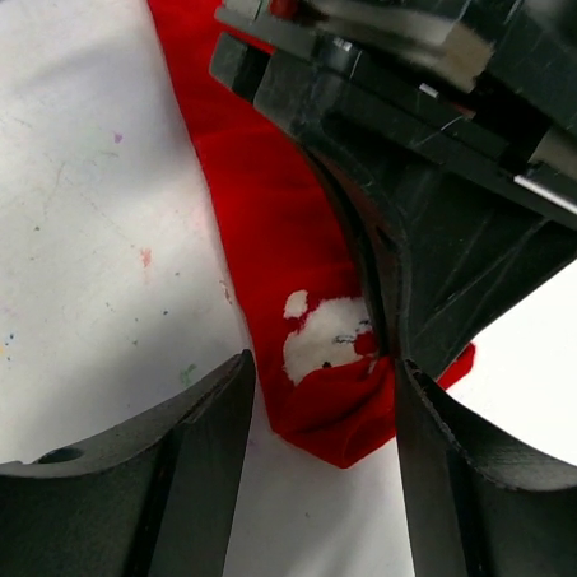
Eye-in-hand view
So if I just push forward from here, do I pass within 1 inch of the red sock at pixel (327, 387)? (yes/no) Yes.
